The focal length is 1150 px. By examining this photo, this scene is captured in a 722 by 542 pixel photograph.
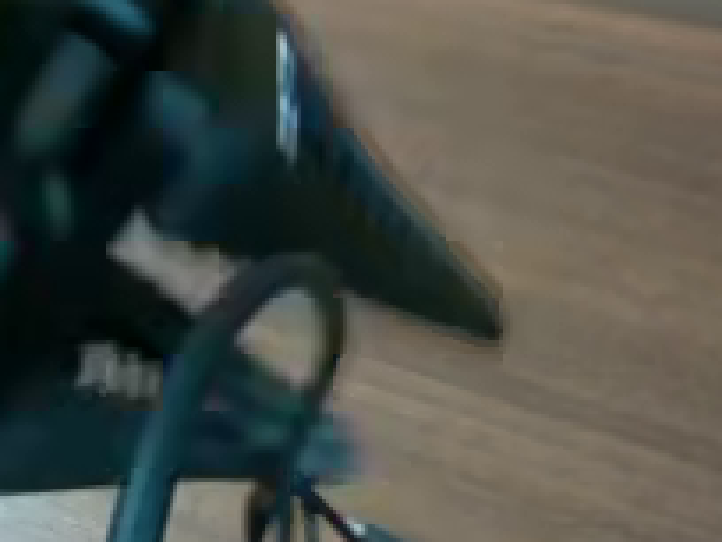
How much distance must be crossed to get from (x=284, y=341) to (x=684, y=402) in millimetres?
160

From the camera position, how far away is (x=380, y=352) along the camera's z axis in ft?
1.67

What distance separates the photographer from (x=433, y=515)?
46.7cm

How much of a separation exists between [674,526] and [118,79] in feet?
1.18

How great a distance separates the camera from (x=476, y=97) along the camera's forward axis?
58.7 centimetres

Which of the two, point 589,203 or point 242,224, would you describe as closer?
point 242,224

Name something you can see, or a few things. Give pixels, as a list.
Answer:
- dark cable [161, 490]

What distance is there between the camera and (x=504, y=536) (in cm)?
46.2

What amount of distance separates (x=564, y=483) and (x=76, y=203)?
342mm

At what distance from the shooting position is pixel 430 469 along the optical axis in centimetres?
47.8

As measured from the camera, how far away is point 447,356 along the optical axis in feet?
1.66

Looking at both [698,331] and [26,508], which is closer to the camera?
[26,508]

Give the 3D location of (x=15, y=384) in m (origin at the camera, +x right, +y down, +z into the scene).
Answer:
(-0.057, 0.019, 0.186)

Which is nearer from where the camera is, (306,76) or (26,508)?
(306,76)

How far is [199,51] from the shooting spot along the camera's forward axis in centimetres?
17.5

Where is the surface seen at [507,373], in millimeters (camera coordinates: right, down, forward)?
(58, 43, 503)

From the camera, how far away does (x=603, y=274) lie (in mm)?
529

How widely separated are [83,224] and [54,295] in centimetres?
1.5
